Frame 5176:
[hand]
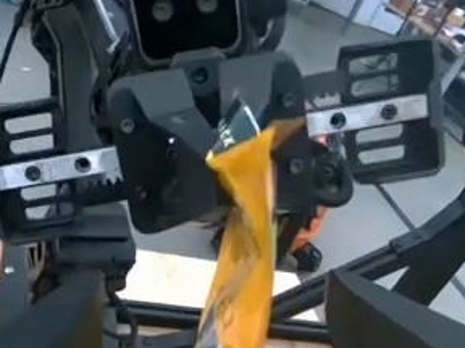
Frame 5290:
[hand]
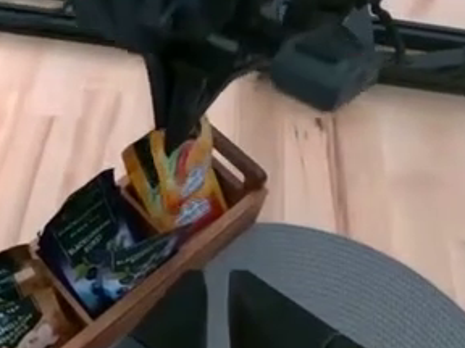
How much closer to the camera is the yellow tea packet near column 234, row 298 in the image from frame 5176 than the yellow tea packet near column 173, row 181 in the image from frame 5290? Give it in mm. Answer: 256 mm
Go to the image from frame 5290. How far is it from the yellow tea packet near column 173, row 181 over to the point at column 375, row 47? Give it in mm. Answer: 278 mm
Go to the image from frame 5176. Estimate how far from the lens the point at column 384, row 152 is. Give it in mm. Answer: 226 mm
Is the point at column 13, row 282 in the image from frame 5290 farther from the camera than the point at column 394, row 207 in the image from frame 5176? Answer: no
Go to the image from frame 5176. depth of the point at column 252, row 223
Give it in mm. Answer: 93 mm
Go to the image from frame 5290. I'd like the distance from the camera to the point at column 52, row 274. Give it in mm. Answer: 314 mm
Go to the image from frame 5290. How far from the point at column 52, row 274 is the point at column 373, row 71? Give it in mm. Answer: 354 mm
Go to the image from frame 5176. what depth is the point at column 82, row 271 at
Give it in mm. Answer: 437 mm
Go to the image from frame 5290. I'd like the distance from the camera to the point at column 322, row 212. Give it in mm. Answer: 451 mm
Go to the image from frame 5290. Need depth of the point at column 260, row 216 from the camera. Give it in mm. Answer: 436 mm
